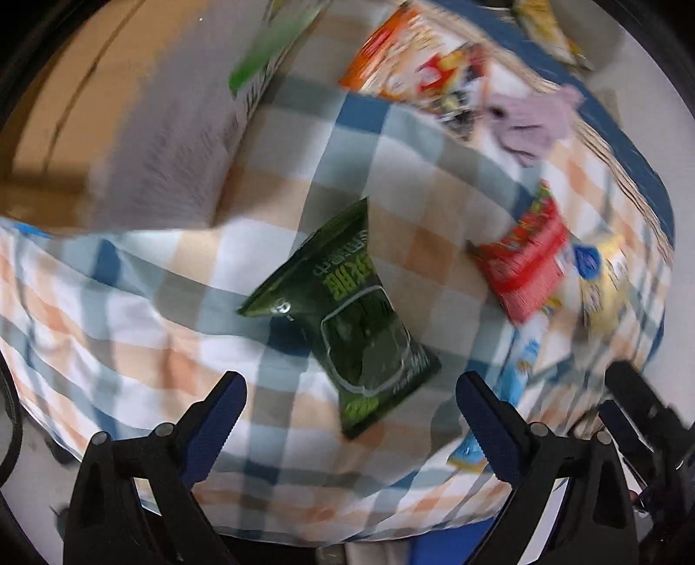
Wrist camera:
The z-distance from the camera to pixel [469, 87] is 13.6 cm.
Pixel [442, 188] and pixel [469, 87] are 9.2 cm apart.
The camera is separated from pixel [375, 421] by 17.7 cm.
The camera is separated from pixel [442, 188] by 14.9 cm.
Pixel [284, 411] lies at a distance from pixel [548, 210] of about 25.3 cm.
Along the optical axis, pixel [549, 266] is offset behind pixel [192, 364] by 3.5 cm.
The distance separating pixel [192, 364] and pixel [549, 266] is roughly 27.4 cm.
